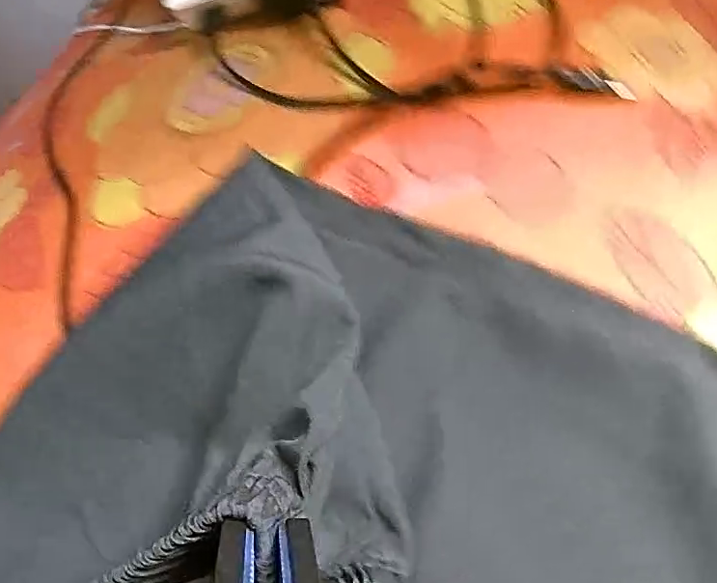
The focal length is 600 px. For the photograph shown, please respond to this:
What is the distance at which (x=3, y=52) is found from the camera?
0.623 meters

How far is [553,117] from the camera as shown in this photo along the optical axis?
204 millimetres

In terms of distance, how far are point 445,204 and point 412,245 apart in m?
0.022

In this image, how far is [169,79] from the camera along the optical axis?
0.306m

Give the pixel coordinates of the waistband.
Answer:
(156, 558)

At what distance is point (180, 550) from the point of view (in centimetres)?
12.3

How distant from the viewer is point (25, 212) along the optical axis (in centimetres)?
29.7

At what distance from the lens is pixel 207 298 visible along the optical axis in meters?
0.189

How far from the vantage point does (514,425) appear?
0.155m

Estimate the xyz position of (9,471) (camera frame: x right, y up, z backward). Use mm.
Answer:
(-130, -65, -187)

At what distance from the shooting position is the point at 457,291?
18.1 cm

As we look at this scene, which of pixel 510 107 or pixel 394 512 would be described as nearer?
pixel 394 512

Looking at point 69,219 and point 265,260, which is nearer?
point 265,260

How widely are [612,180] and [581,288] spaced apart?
4.5cm

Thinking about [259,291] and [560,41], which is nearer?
[259,291]

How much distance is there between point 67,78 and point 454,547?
0.377 metres

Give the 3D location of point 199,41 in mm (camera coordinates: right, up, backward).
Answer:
(-84, 146, -311)

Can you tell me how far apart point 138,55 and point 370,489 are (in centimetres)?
30.6
